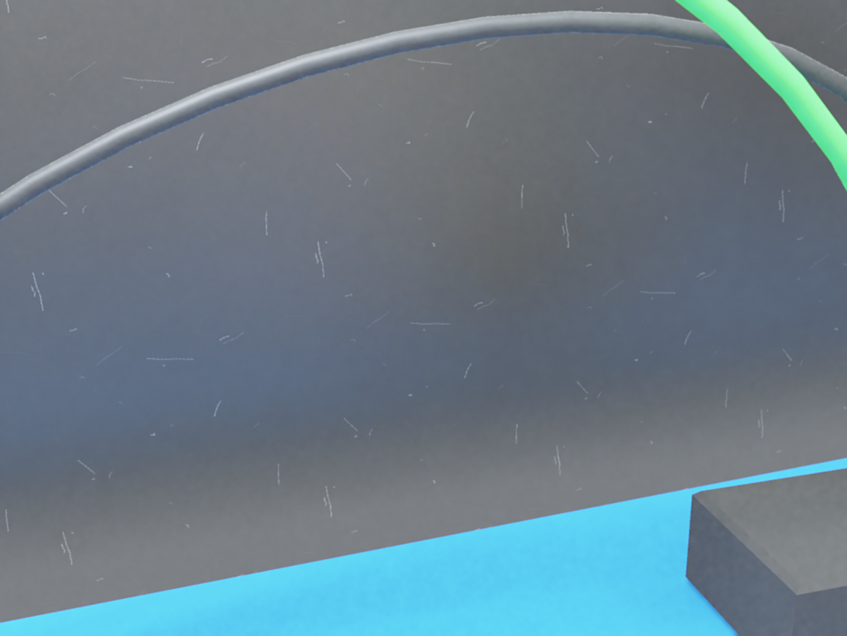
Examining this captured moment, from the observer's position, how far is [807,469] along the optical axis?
47.4 cm

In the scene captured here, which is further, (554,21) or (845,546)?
(845,546)

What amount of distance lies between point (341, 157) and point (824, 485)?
18.7 centimetres

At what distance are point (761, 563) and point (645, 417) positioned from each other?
16.0 cm

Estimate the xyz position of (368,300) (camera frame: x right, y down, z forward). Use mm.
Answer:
(-19, -6, 453)

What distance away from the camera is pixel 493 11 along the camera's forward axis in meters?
0.434

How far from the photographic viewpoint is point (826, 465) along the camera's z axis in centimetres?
47.7

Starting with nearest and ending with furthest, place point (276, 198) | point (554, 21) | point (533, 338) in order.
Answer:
point (554, 21)
point (276, 198)
point (533, 338)

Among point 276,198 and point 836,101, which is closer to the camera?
point 276,198

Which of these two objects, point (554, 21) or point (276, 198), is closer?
point (554, 21)

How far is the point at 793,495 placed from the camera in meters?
0.387

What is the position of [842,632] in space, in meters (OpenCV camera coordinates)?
(0.114, 0.085, 0.349)

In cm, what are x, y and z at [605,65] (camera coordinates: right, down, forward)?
(6.4, -8.9, 45.5)

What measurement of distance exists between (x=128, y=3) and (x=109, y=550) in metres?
0.187

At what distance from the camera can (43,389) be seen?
0.422 metres

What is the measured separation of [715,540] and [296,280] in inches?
6.42

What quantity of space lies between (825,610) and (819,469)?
0.449 ft

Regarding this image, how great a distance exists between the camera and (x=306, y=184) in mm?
431

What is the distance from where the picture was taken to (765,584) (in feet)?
1.164

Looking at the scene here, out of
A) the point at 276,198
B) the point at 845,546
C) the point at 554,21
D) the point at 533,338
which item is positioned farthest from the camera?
the point at 533,338

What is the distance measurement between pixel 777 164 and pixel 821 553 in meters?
0.189

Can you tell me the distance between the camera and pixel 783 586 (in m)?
0.346

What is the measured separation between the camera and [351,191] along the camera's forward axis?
0.437m
